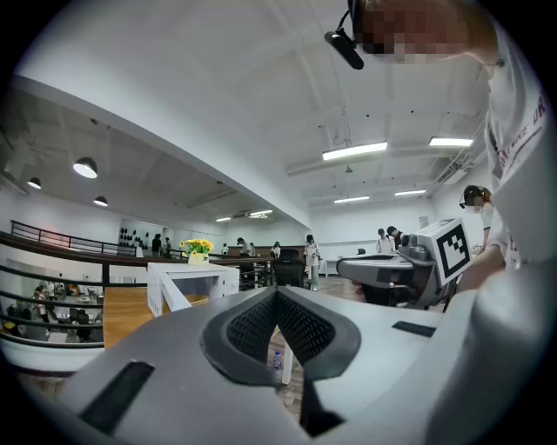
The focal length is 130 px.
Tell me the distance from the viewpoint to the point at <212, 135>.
The point at <212, 135> sits 5.0 feet from the camera.
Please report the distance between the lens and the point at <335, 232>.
The range from the camera to the point at <335, 232> is 17.6 feet.
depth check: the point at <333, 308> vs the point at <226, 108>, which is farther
Seen from the camera, of the point at <333, 308> and the point at <226, 108> the further one is the point at <226, 108>.
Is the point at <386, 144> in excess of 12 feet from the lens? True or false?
false
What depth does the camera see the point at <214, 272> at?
The point at <214, 272> appears at a camera distance of 2.1 feet.
